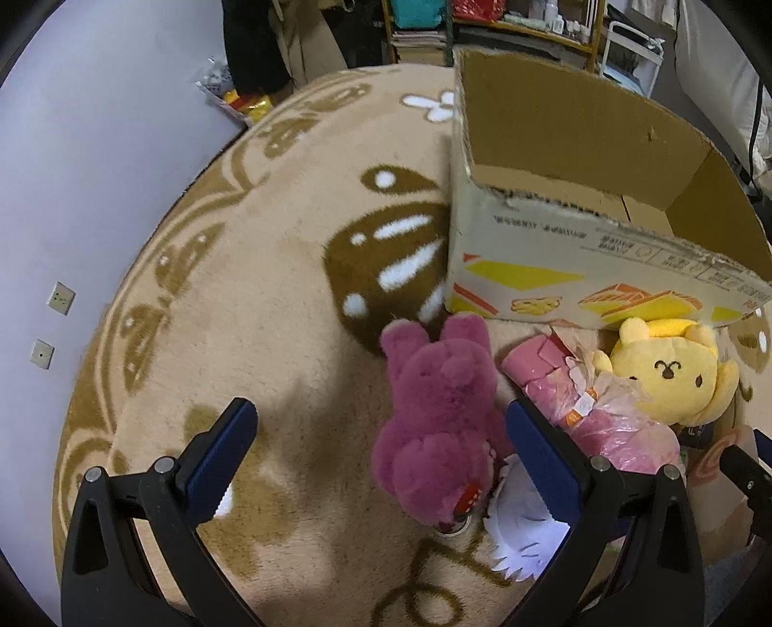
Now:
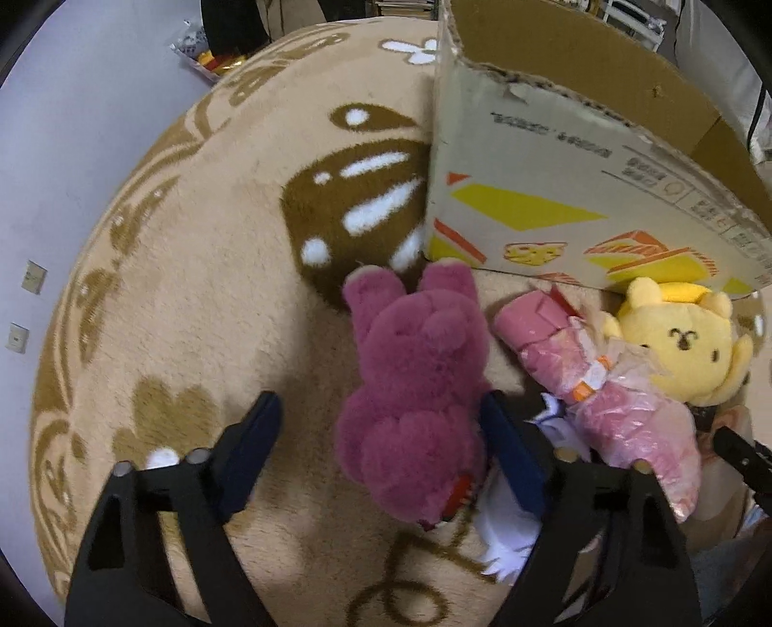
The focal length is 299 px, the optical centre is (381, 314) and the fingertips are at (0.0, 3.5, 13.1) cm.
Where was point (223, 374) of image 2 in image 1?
[274, 406]
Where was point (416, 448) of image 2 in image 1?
[434, 461]
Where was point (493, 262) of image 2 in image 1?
[503, 313]
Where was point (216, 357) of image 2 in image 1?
[267, 391]
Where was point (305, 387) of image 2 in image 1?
[346, 418]
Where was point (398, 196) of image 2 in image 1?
[423, 256]
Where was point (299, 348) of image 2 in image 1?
[342, 385]
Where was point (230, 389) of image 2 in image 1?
[281, 418]
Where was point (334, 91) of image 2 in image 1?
[363, 152]
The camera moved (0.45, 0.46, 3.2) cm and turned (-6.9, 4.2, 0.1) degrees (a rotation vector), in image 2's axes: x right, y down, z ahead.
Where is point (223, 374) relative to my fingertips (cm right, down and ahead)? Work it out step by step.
Same point in image 1: (274, 406)
Lens distortion: too large to triangulate
Depth ≈ 14.1 cm
Right of the camera ≈ -8.5 cm
Down from the camera ≈ 3.2 cm
Offset = (right, down, depth) - fingertips = (-8.5, 3.2, 14.1) - (0.0, 3.5, 13.1) = (-8.5, -0.3, 1.0) cm
If I closed now, would that point be between the fingertips? no
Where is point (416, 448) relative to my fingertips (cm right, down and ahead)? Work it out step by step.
Same point in image 1: (434, 461)
Lens distortion: too large to triangulate
Depth ≈ 9.1 cm
Right of the camera ≈ 1.1 cm
Down from the camera ≈ 4.4 cm
Offset = (right, down, depth) - fingertips = (1.1, 4.4, 9.1) - (0.0, 3.5, 13.1) = (1.1, 0.9, -4.0) cm
If I closed now, would that point be between the fingertips? maybe
